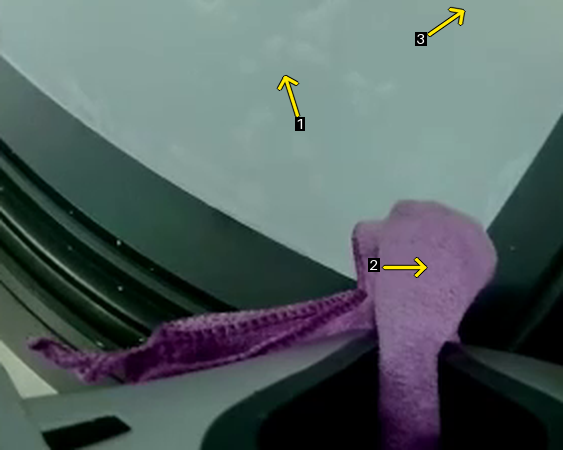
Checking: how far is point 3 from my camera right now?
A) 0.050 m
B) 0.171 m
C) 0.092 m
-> C
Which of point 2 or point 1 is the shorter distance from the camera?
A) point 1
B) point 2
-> B
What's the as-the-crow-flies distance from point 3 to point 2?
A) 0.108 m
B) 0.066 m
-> A
